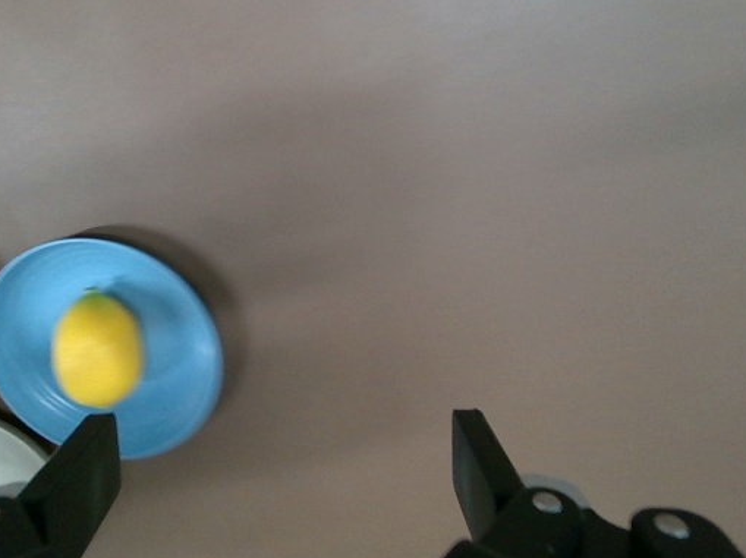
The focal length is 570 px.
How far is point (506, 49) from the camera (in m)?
0.38
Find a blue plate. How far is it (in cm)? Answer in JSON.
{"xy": [38, 284], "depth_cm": 44.8}
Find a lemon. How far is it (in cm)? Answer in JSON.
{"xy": [97, 358], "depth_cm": 41.3}
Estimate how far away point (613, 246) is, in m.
0.41
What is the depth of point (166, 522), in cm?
51.5
